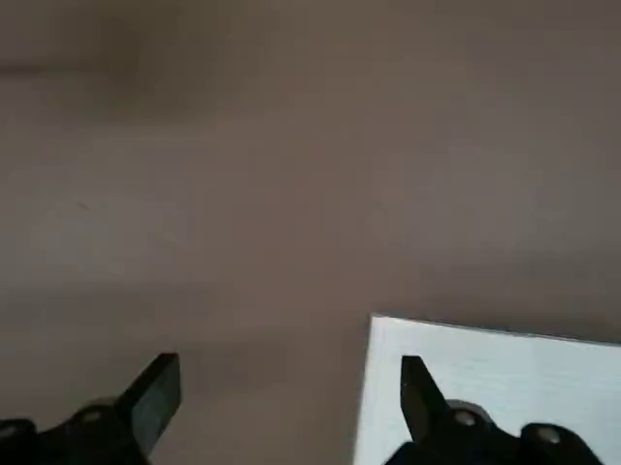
Prompt: At what distance from the camera does the spot at pixel 395,242 appear in centimeters? Reply in plain English.
Response: Somewhere near 35.2 centimeters.

Prompt: Give the depth of the spot at pixel 156,69 relative to the camera. Use centimeters. Reply in plain English.
Response: Depth: 36.0 centimeters.

Prompt: What's the z-distance of the spot at pixel 228,448 from the camera in centimeters? Reply in plain English.
Response: 34.4 centimeters, roughly.

Prompt: What's the camera's distance to the spot at pixel 390,350 in centimeters? Reply in plain English.
Response: Depth: 34.3 centimeters.

